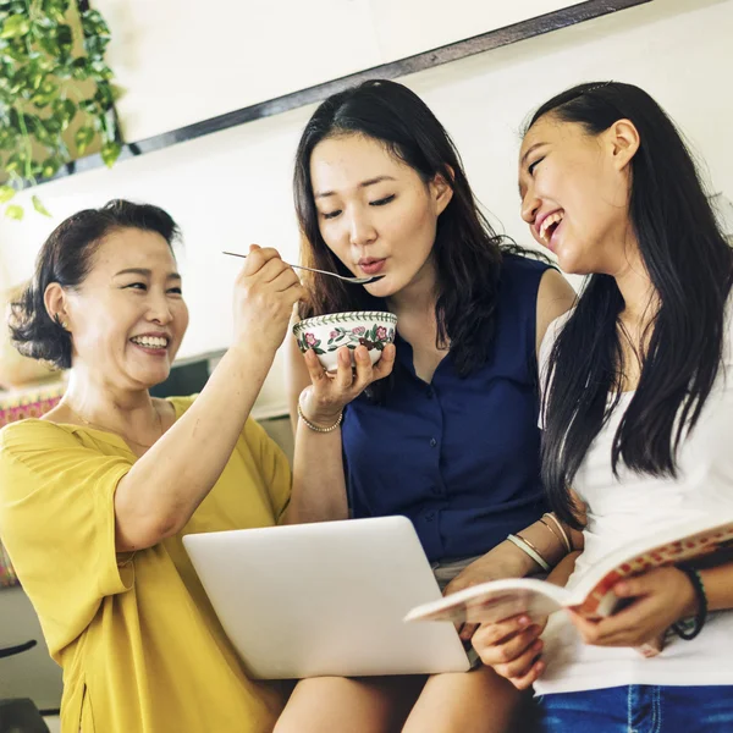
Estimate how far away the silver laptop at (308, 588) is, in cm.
94.0
